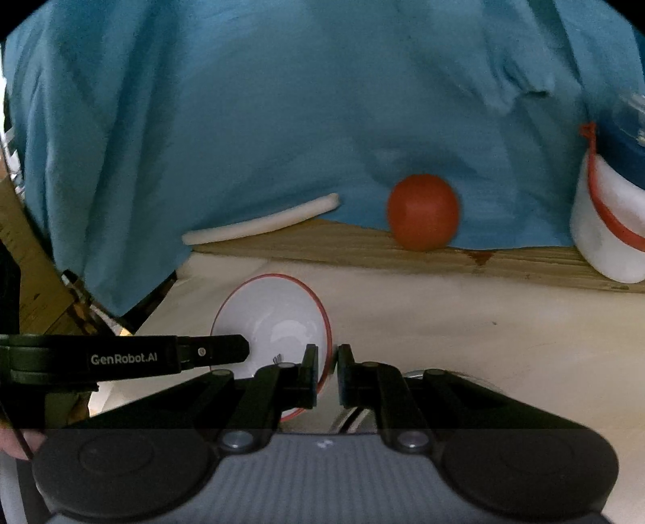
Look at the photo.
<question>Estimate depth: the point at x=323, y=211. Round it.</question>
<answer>35 centimetres.</answer>
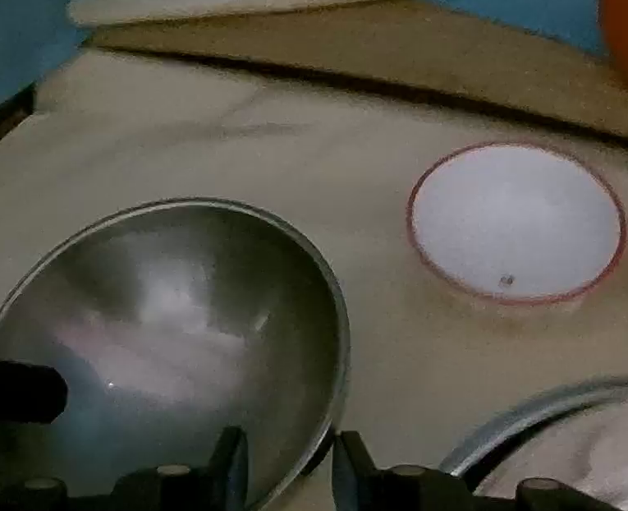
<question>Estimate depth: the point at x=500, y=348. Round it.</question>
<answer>22 centimetres.</answer>
